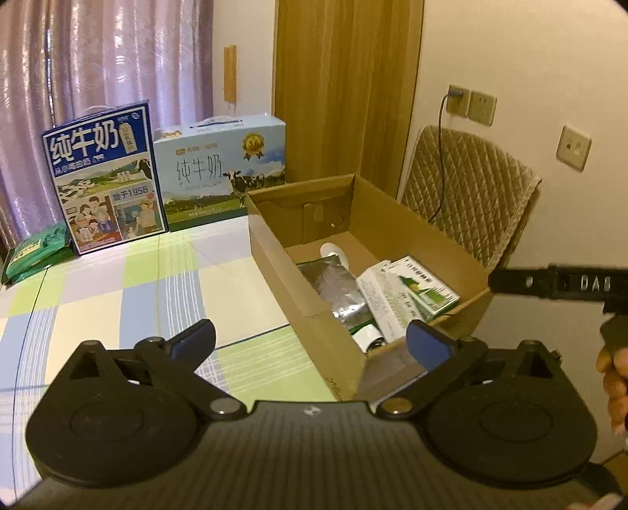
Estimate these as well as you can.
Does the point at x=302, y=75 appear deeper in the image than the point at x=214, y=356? yes
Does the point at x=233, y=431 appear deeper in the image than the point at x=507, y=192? no
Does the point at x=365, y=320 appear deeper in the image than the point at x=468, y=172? no
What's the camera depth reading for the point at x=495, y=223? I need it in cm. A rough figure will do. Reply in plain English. The depth is 66 cm.
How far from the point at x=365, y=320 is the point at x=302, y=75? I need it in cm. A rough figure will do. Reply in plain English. Best guess: 61 cm.
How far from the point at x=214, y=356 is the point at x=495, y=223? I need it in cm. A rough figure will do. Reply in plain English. My estimate is 71 cm.
